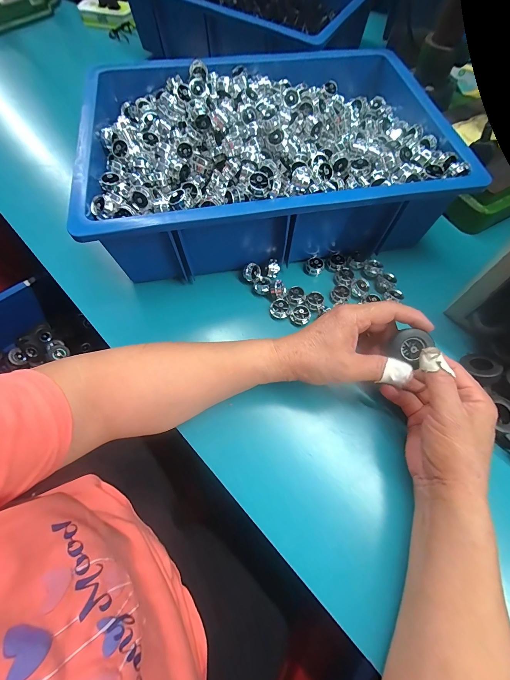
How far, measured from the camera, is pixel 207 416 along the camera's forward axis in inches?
11.69

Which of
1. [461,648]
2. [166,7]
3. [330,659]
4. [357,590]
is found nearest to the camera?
[461,648]

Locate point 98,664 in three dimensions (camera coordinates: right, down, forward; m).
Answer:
(-0.099, 0.205, 0.179)

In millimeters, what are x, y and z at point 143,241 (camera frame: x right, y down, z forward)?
(-116, -102, 293)

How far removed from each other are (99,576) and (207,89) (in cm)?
53.6

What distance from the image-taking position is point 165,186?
1.085ft

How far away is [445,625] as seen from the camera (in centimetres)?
18.8

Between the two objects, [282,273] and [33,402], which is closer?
[33,402]

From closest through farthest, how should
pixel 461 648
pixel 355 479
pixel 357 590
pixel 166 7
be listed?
pixel 461 648 < pixel 357 590 < pixel 355 479 < pixel 166 7

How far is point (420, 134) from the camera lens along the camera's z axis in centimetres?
37.3

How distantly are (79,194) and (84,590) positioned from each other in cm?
35.1

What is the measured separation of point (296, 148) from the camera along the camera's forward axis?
12.95 inches

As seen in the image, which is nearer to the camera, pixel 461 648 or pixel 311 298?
pixel 461 648

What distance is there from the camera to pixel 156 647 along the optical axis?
22.0cm

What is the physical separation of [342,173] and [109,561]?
457 mm

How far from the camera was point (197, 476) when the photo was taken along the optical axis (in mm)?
446

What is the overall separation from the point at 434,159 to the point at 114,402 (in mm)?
439

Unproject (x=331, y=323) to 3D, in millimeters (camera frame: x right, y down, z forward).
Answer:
(69, -15, 255)

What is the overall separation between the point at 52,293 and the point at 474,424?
725mm

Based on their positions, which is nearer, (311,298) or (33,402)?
(33,402)

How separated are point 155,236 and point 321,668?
0.62 meters

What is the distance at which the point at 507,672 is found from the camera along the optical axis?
0.564ft

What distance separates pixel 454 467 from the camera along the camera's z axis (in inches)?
8.58
